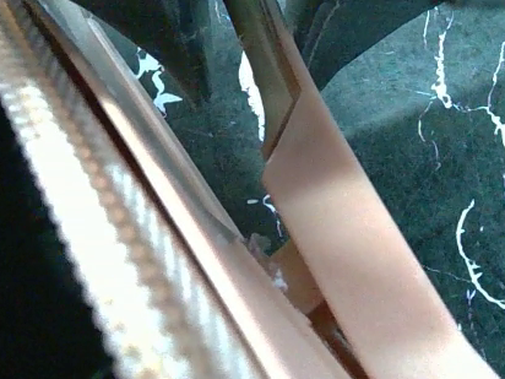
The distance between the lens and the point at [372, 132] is 16.5 cm.
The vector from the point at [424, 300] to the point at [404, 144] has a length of 8.9 cm.
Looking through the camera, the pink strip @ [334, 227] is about 8.4 cm away.
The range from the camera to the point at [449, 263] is 14.0 cm.
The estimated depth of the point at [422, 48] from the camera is 16.9 cm.
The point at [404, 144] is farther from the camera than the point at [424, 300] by 8.1 cm.
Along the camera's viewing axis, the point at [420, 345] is 7.5 cm out.
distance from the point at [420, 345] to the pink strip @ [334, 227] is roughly 2.1 cm
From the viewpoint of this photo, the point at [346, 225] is 8.3 cm away.
